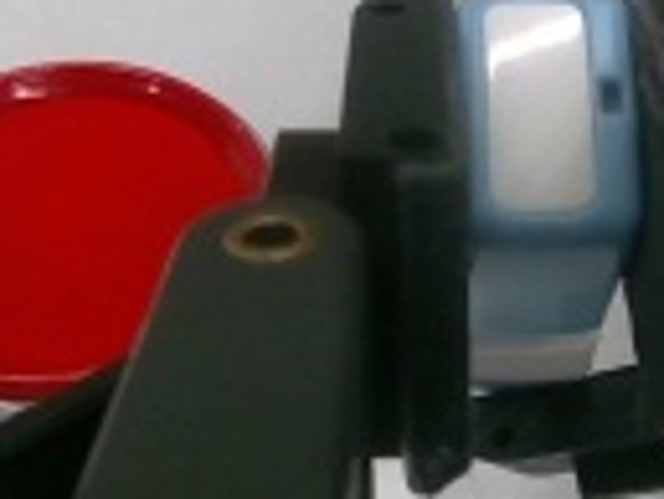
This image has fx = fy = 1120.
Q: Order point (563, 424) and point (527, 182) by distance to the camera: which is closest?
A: point (527, 182)
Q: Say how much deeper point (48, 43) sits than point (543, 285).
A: about 15 centimetres
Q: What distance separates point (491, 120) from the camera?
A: about 10 centimetres
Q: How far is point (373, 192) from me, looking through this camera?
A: about 8 centimetres
